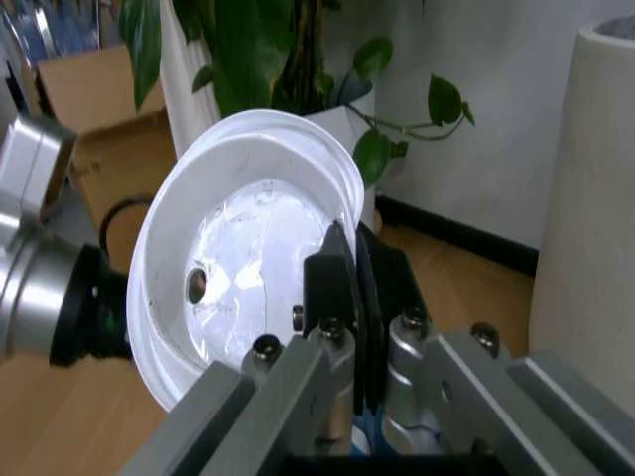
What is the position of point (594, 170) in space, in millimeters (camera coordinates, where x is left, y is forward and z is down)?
(-293, 334, -57)

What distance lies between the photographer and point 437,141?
39.31 inches

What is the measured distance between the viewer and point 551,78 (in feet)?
2.429

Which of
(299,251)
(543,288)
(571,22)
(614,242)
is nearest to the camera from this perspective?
(299,251)

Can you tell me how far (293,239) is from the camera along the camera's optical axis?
166 millimetres

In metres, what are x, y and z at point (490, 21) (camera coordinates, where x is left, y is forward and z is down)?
(-0.439, 0.799, -0.416)

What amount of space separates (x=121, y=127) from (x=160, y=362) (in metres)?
1.101

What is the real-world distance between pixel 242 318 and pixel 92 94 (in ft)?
3.710

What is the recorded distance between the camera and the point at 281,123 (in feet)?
0.541

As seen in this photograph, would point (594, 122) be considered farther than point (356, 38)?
No

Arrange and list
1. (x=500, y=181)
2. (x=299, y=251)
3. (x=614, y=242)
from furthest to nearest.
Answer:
(x=500, y=181) → (x=614, y=242) → (x=299, y=251)

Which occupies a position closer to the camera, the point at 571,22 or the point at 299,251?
the point at 299,251

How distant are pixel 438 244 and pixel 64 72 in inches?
48.91

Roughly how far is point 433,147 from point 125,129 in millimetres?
1003

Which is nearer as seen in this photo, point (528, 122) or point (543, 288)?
point (543, 288)

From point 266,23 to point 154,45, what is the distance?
0.627ft

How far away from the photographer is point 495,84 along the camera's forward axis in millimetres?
831

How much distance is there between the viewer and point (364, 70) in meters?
0.614

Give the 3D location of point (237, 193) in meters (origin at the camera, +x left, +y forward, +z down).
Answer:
(0.042, 0.175, -0.020)

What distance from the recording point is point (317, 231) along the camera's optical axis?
16.5 cm

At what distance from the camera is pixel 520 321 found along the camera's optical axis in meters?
0.781

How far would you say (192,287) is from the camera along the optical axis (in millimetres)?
172

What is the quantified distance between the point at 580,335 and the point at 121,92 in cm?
123.2
